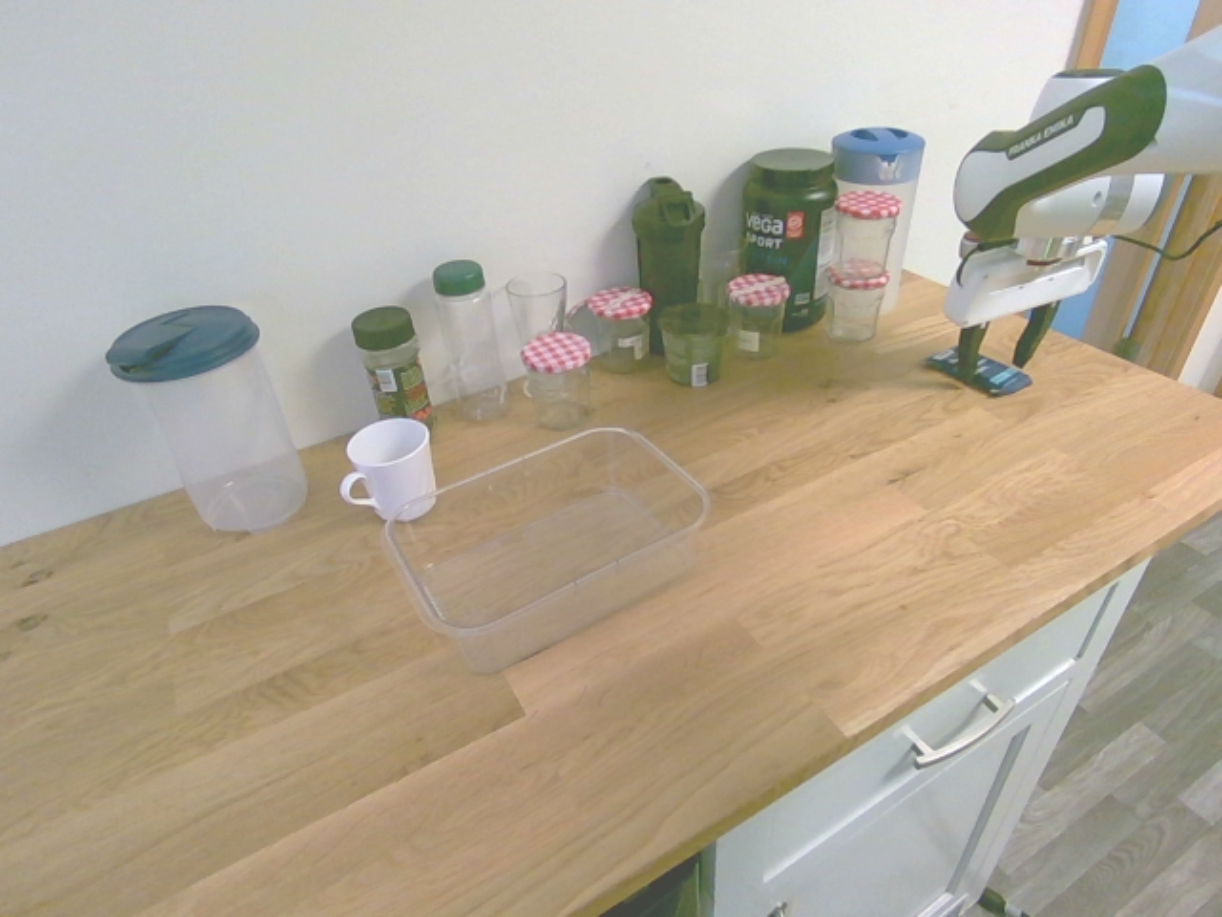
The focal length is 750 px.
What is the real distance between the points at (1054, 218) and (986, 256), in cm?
13.3
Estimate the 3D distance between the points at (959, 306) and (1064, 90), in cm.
22.1
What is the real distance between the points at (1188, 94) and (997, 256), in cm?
32.6
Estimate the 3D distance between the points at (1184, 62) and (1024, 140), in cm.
13.5
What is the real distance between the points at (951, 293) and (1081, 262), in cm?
16.5
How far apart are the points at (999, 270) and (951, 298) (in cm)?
5.4
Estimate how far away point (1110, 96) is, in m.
0.533
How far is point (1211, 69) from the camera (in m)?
0.478
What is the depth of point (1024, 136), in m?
0.625
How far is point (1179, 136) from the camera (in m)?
0.502
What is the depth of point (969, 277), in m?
0.811
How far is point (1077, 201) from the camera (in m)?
0.666
